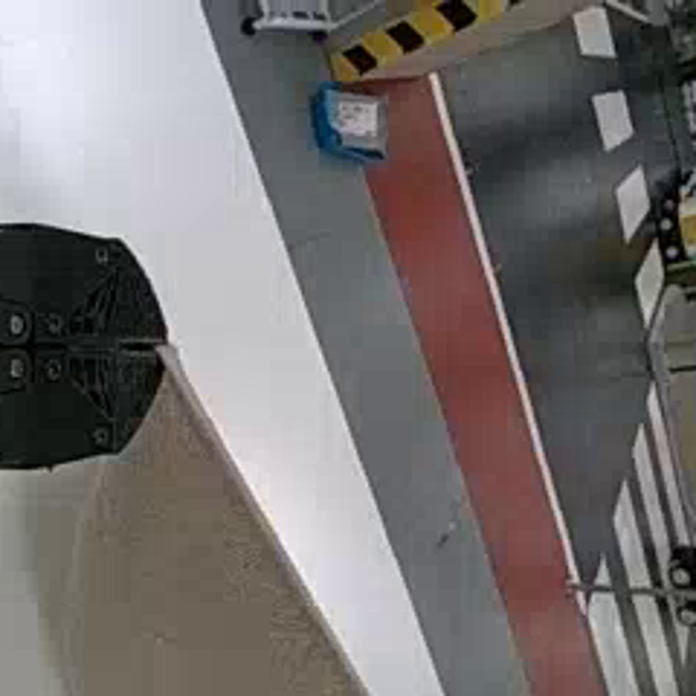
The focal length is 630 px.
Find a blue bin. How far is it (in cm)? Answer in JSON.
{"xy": [326, 120], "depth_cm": 206.4}
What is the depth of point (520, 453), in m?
3.216
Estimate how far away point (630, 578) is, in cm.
465.9
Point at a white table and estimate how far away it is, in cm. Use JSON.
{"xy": [195, 218], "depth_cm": 55.2}
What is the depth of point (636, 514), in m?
5.101
